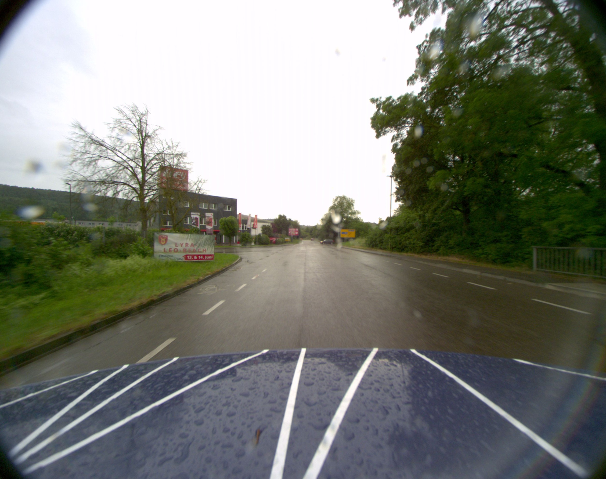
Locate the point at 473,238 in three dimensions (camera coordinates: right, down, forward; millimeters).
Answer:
(10954, -205, 13764)

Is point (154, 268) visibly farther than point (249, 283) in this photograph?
Yes

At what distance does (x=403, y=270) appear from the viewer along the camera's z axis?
34.9 ft

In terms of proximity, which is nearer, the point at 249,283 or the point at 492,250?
the point at 249,283

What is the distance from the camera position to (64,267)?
7826mm

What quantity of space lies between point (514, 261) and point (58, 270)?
1933 cm

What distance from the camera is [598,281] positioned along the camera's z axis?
20.5 ft

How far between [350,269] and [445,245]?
29.6ft

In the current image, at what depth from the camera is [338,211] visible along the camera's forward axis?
223 ft

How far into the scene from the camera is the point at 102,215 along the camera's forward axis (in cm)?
1256

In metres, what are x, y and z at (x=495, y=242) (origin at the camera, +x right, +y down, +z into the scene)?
(11.90, 0.06, 13.21)

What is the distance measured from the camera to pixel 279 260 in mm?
17149

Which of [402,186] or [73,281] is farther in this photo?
[402,186]

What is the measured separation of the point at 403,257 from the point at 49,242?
60.7 ft

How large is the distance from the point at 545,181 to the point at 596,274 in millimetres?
3815

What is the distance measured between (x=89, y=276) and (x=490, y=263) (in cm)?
1782

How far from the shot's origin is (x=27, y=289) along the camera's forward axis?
6.35m

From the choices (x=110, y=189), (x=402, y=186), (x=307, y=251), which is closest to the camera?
(x=110, y=189)

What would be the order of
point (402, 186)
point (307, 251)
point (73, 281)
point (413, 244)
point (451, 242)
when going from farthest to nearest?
point (307, 251)
point (413, 244)
point (402, 186)
point (451, 242)
point (73, 281)

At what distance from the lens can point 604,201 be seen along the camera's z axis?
6.91 meters

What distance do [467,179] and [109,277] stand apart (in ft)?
59.0

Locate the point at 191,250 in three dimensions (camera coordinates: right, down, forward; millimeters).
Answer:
(-7240, 544, 13630)

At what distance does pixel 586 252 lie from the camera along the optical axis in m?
6.89
